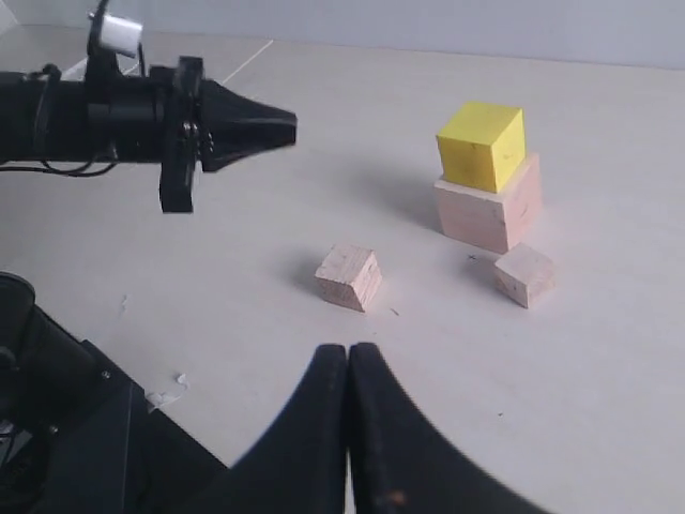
- What is the distance between the camera and the small wooden cube at pixel [348, 275]?
- 21.7in
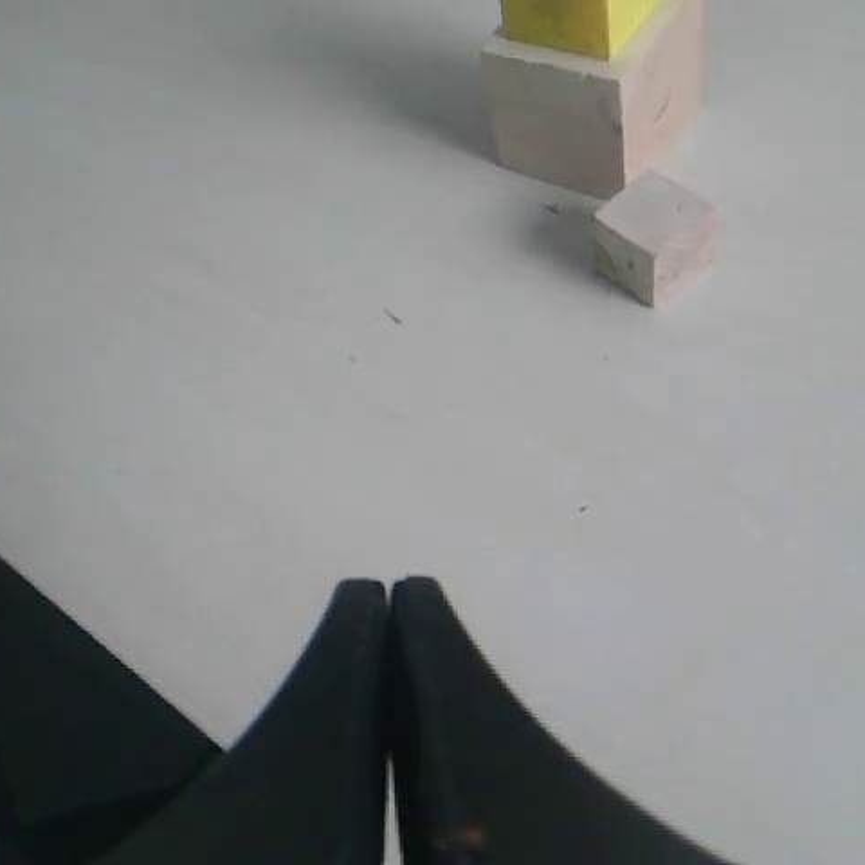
- What is the distance between the camera and the small wooden cube at pixel [655, 235]?
- 16.1in
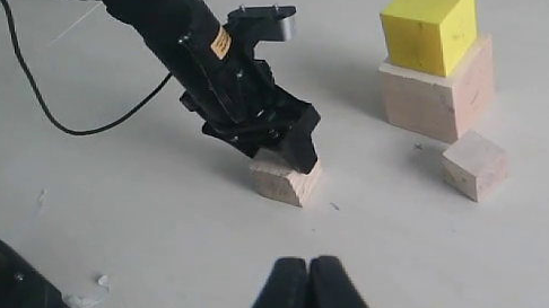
- What is the distance between the camera and the small wooden cube at pixel [475, 163]?
- 19.1in
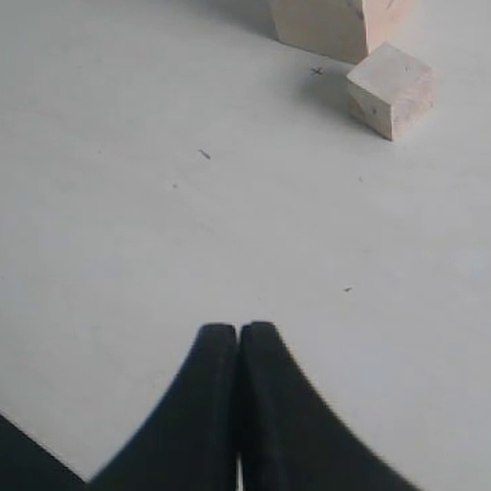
- What is the distance between the camera and the small wooden cube at pixel [391, 83]?
- 16.6in
